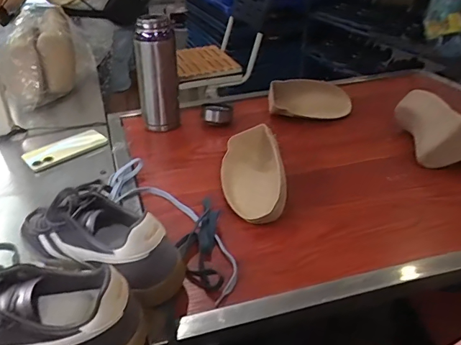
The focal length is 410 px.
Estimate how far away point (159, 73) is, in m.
0.798
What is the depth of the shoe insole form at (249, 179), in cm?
61.8
